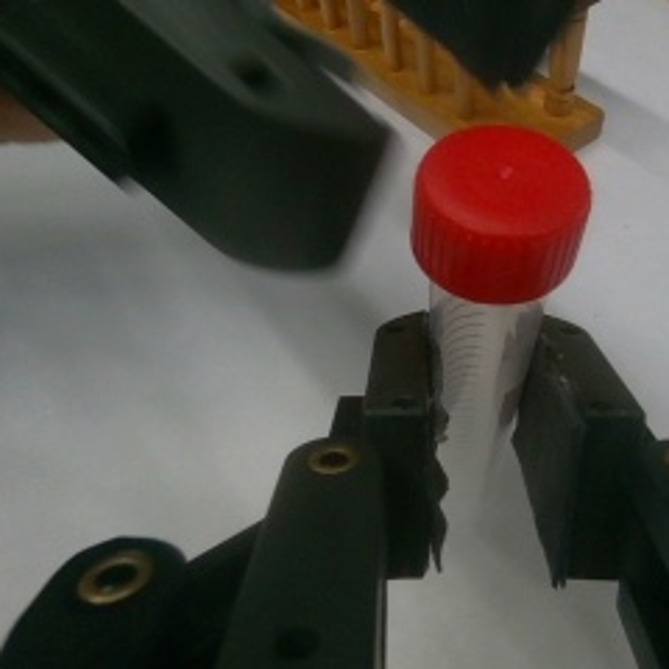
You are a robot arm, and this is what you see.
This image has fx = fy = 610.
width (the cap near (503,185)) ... 1.7 centimetres
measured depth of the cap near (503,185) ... 5.8 centimetres
